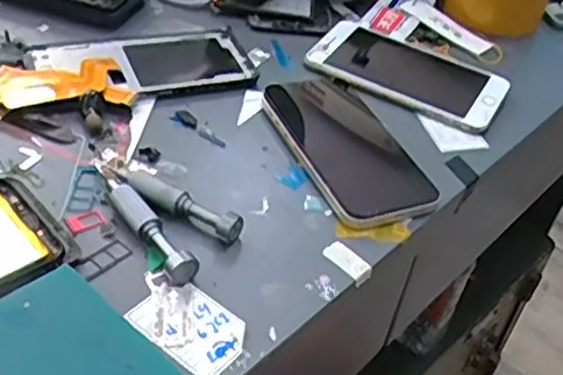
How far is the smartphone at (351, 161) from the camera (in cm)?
47.3
